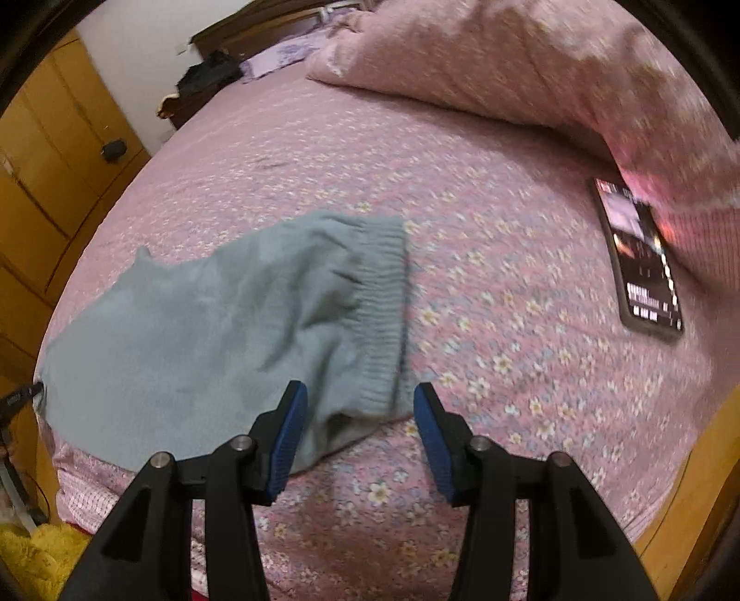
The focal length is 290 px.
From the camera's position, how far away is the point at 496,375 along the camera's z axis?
143 millimetres

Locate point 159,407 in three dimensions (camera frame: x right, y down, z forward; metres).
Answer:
(-0.158, 0.074, 0.174)

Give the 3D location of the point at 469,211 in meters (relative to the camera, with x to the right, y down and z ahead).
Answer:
(0.087, -0.081, 0.200)

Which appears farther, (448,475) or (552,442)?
(552,442)

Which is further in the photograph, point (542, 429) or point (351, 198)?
point (351, 198)

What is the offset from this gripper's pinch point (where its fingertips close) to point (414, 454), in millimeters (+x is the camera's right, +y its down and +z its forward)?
(28, 38, 5)

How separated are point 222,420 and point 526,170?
0.331 metres

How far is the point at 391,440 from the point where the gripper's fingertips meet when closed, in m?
0.038

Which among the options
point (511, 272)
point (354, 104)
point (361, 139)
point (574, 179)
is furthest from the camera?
point (354, 104)

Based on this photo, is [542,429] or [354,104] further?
[354,104]

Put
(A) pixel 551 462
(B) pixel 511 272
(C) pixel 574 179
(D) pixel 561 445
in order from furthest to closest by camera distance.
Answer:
1. (C) pixel 574 179
2. (B) pixel 511 272
3. (D) pixel 561 445
4. (A) pixel 551 462

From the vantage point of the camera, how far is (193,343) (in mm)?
193

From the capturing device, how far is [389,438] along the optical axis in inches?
5.56

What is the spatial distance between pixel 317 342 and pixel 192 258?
0.189 m

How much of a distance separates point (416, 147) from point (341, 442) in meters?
0.283

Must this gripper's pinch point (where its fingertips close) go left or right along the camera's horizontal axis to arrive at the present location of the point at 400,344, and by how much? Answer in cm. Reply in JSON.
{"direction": "right", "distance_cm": 2.2}

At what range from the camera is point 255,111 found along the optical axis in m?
0.515

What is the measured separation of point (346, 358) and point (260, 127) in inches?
19.36

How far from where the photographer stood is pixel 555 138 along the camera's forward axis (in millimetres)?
232

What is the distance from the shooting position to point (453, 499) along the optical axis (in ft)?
0.206

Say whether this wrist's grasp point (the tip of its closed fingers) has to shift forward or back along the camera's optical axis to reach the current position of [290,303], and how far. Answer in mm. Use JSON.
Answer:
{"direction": "forward", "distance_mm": 38}

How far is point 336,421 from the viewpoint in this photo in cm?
14.7

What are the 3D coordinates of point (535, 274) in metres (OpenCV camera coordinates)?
(0.120, -0.026, 0.163)

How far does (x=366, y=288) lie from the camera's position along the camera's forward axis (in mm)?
162

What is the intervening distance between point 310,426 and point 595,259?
0.753ft

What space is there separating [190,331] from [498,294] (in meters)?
0.227

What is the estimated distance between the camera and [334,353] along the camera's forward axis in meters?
0.159
